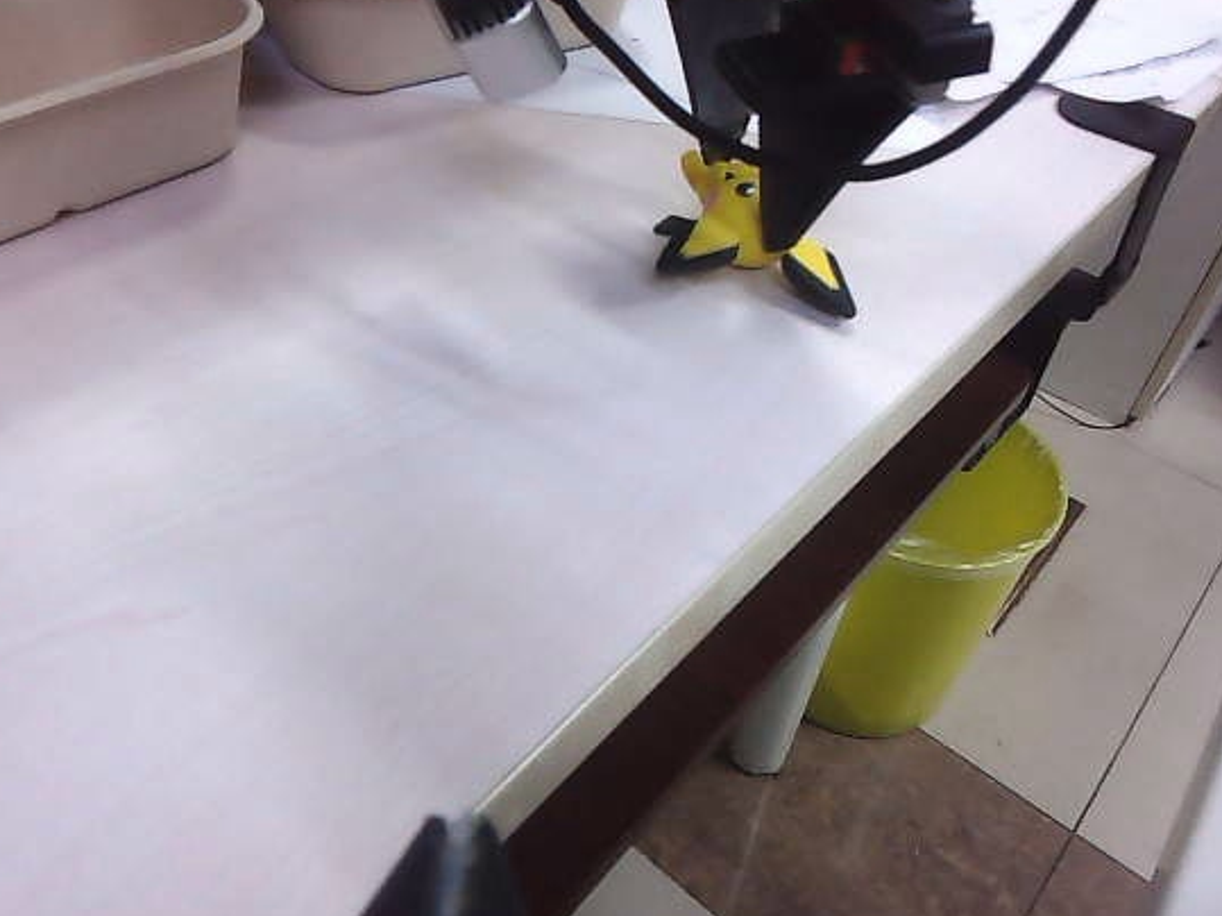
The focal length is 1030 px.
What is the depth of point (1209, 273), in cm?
127.5
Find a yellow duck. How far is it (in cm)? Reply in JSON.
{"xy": [722, 239], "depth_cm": 33.7}
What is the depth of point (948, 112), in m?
0.438
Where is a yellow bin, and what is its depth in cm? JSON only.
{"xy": [930, 597], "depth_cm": 90.5}
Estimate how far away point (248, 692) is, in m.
0.217
